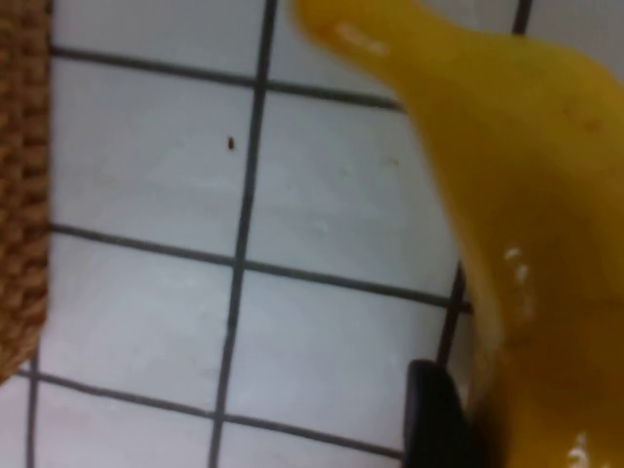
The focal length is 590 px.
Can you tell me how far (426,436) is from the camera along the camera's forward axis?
8.5 cm

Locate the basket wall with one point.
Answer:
[19,195]

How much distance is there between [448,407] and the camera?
0.310ft

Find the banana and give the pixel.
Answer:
(526, 195)
